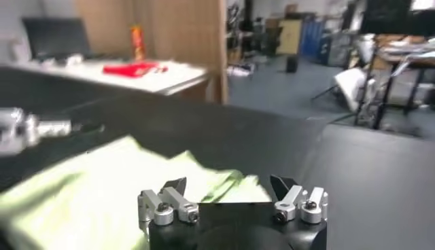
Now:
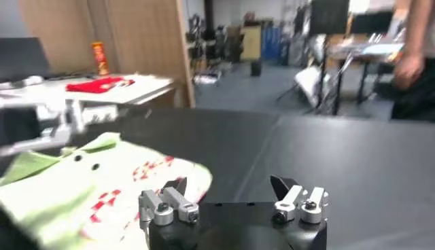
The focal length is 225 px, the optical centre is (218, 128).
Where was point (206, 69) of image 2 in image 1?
[240, 61]
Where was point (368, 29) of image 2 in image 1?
[428, 30]
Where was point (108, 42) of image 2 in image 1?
[146, 27]
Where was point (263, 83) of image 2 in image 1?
[298, 80]
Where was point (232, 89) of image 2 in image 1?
[265, 84]
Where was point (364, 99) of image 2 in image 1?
[415, 107]
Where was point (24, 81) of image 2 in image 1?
[67, 59]
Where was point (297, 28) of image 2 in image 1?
[345, 24]
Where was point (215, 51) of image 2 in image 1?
[251, 43]
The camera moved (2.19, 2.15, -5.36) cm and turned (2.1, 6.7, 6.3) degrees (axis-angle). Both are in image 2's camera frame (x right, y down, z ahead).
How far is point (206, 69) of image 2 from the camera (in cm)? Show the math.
Same point in image 1: (240, 61)
Lens distortion: small
Corrected for the turn = (240, 61) rotated by (-2.1, -6.7, -6.3) degrees = (207, 70)
Shift in x = 207 − 206 = 1 px, too small to triangulate
Estimated depth ≈ 555.4 cm
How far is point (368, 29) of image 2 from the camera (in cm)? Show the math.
Same point in image 1: (428, 30)
Lens distortion: small
Corrected for the turn = (428, 30) rotated by (-2.1, -6.7, -6.3) degrees = (371, 29)
Shift in x = 371 − 368 = 3 px, too small to triangulate
Estimated depth ≈ 325.5 cm
